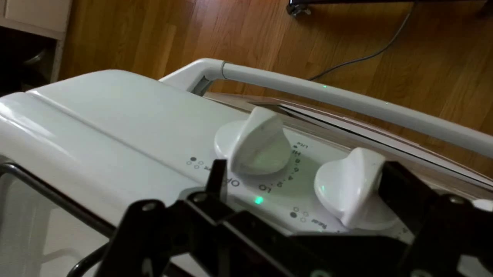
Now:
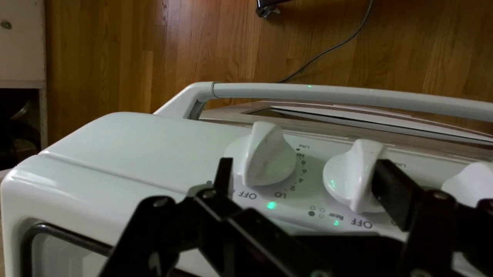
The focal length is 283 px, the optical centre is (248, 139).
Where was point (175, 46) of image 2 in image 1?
[198, 26]
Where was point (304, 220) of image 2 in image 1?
[284, 221]
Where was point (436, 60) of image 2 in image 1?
[457, 95]
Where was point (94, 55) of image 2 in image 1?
[118, 18]
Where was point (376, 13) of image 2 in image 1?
[407, 35]
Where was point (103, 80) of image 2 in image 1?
[121, 45]
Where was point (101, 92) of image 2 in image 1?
[116, 56]
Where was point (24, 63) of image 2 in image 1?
[47, 11]
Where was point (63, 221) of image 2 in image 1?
[32, 165]
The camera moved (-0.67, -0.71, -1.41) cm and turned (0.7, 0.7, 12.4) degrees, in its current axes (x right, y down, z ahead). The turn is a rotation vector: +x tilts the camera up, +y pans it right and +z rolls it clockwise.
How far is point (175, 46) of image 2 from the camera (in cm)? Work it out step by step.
Same point in image 1: (198, 26)
Lens distortion: small
Without the rotation = (198, 26) rotated by (-0.7, -0.7, -12.4) degrees = (172, 43)
Disparity in x = 172 − 175 = -3 px, too small to triangulate
Estimated depth ≈ 119.1 cm
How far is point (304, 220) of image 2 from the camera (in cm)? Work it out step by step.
Same point in image 1: (284, 221)
Lens distortion: small
Without the rotation = (284, 221) rotated by (-0.7, -0.7, -12.4) degrees = (298, 215)
Disparity in x = 298 − 304 = -6 px, too small to triangulate
Estimated depth ≈ 16.9 cm
